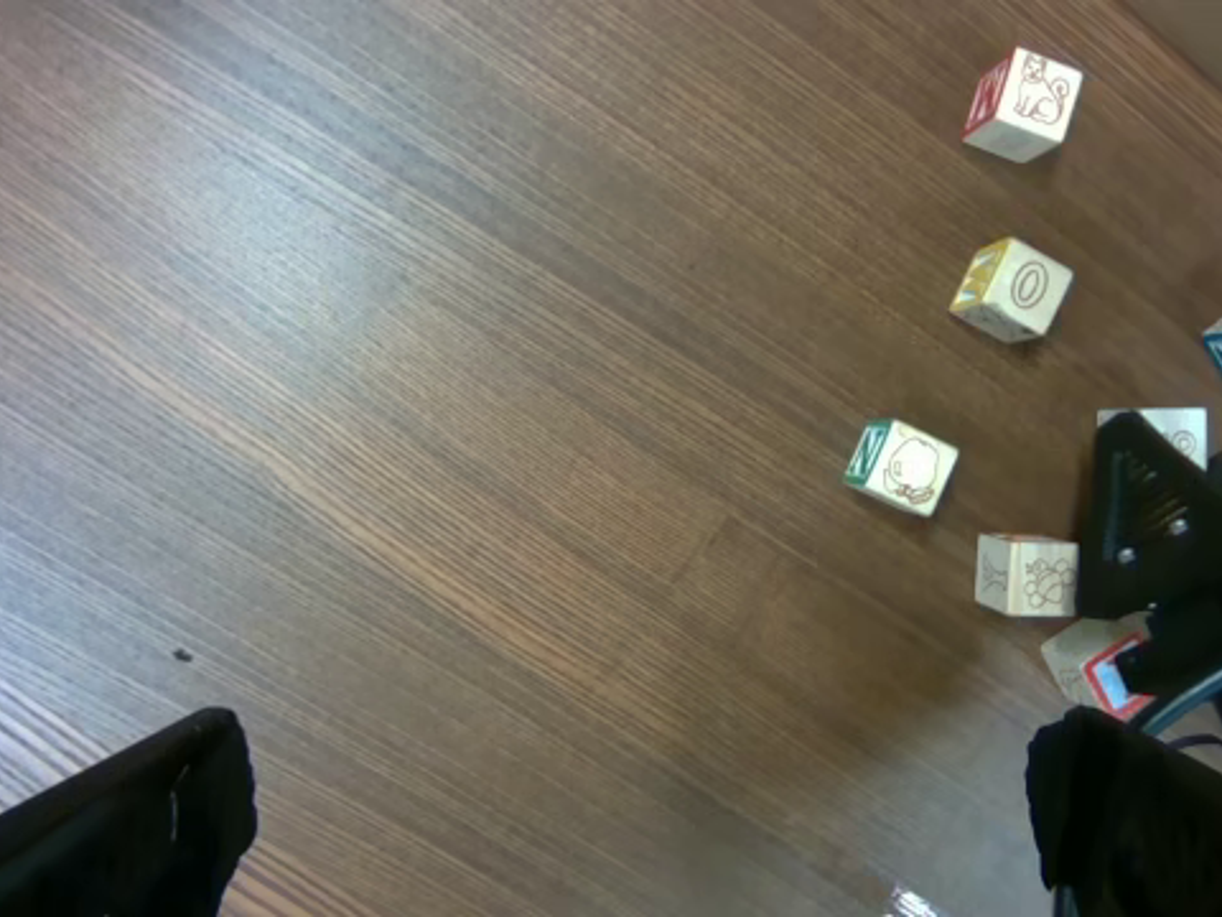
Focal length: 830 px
Q1. is the pale block at (1024, 103) over 75 mm wide
A1. no

Q2. distance from camera to the wooden cube at (899, 467) (mm)? Digits only.
A2. 328

Q3. width check, the wooden cube at (899, 467) vs 70 mm: is it wider
A3. no

